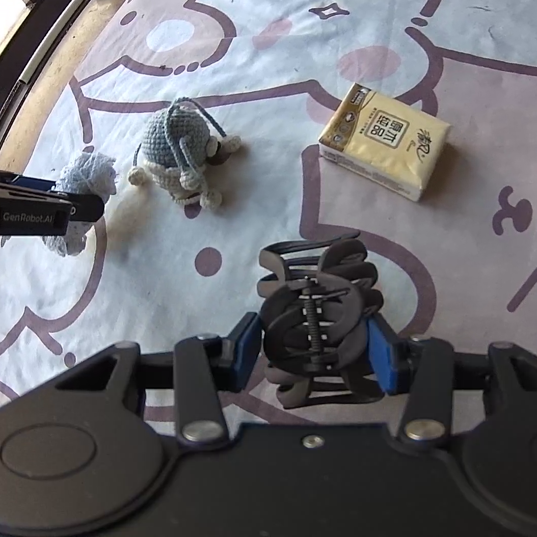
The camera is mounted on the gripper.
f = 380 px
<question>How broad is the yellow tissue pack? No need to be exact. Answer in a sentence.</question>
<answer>The width of the yellow tissue pack is 73 mm.</answer>
